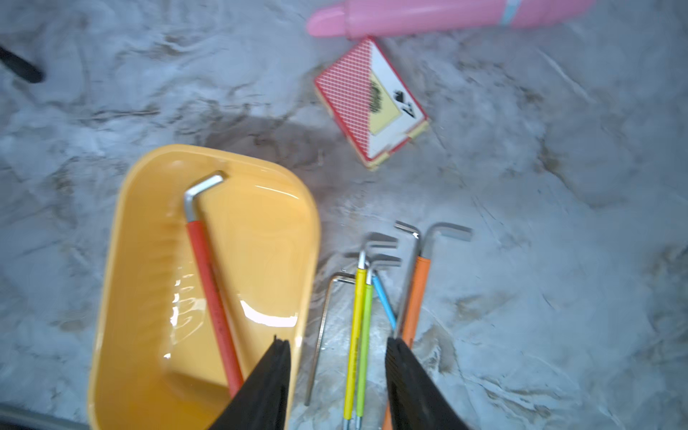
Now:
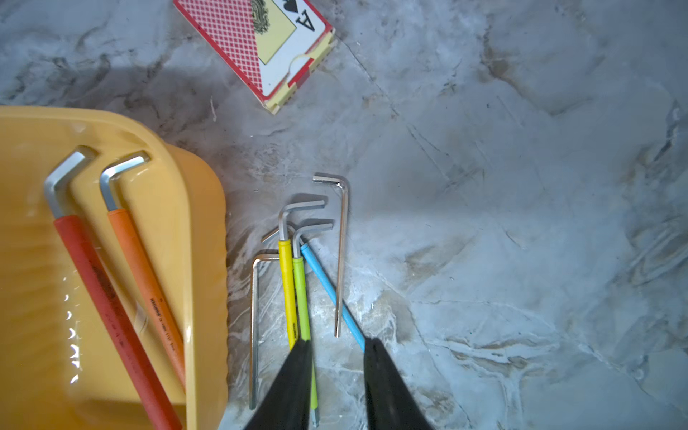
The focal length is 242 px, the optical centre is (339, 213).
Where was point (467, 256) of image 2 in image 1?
[508, 309]
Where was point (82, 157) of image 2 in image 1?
[219, 179]
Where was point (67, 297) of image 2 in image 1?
[178, 282]
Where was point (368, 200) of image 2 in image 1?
[432, 248]
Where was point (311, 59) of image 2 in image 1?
[408, 138]
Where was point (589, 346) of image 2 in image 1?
[608, 409]
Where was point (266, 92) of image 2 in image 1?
[370, 155]
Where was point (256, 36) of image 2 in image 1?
[369, 114]
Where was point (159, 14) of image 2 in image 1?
[293, 82]
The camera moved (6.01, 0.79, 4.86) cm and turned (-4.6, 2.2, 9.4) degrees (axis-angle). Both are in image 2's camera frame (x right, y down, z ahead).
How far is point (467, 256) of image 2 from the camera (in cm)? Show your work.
In image 1: (508, 309)
Lens distortion: small, but non-square pixels can throw off triangulation
Depth by eye ≈ 19.0 cm
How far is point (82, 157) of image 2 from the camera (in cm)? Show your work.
In image 1: (219, 179)
Lens distortion: small
With the camera's turn undone = (219, 179) rotated by (4.6, -2.2, -9.4) degrees = (200, 180)
Disparity in x = 200 - 82 = 118 px
Pixels from centre = 200 - 339 = -139 px
Depth = (focal length × move right - pixels from centre × move ahead) / disparity = (242 × 6.01 - (-139) × 4.86) / 118 = (1454.42 - (-675.54)) / 118 = 2129.96 / 118 = 18.1 cm
